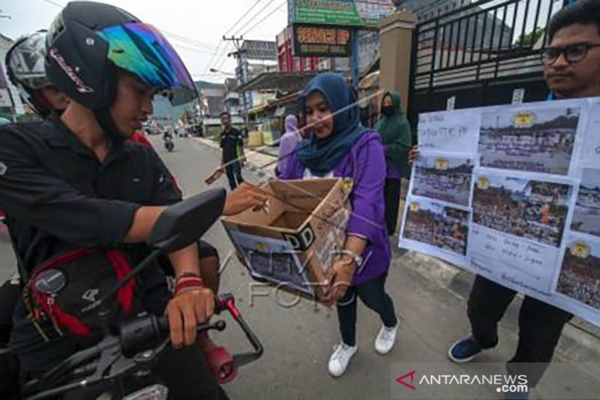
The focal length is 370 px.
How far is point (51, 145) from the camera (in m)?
1.036
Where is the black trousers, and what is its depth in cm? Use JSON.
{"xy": [530, 326], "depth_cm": 153.0}
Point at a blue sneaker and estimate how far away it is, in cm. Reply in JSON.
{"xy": [464, 350], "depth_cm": 192.9}
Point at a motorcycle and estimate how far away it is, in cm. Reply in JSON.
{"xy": [143, 329], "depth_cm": 96.9}
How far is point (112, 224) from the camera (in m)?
0.972
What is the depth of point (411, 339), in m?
2.155
